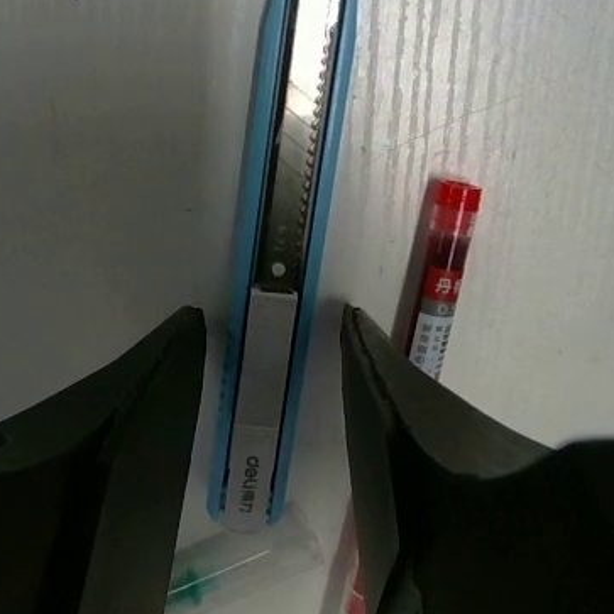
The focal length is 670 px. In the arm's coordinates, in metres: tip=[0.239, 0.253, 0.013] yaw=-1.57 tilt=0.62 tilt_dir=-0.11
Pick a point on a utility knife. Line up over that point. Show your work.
Utility knife: at (291, 224)
Where the gripper would land: (271, 322)
Offset right in the image ≈ 0.004 m
Offset up in the image ≈ 0.024 m
Image right, in the arm's axes = (cos(yaw), sin(yaw)) = (cos(-1.57), sin(-1.57)) = (0.001, -1.000)
Image up, in the arm's axes = (-sin(yaw), cos(yaw)) = (1.000, 0.001)
Move = offset right · image right + offset up · image up = 0.004 · (0.001, -1.000) + 0.024 · (1.000, 0.001) = (0.024, -0.004) m
Goal = tip + move = (0.239, 0.253) + (0.024, -0.004) = (0.263, 0.249) m
Length of the move = √(0.024² + (-0.004)²) = 0.024 m
Lined up before the move (within 0.02 m)? 0.024 ≥ 0.02, so no
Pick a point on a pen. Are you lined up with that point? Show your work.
Pen: at (438, 274)
Where the gripper would land: (271, 322)
Offset right in the image ≈ 0.036 m
Offset up in the image ≈ 0.013 m
Image right, in the arm's axes = (cos(yaw), sin(yaw)) = (cos(-1.57), sin(-1.57)) = (0.001, -1.000)
Image up, in the arm's axes = (-sin(yaw), cos(yaw)) = (1.000, 0.001)
Move = offset right · image right + offset up · image up = 0.036 · (0.001, -1.000) + 0.013 · (1.000, 0.001) = (0.013, -0.036) m
Goal = tip + move = (0.239, 0.253) + (0.013, -0.036) = (0.252, 0.217) m
Length of the move = √(0.013² + (-0.036)²) = 0.038 m
Lined up (within 0.02 m)? 0.038 ≥ 0.02, so no
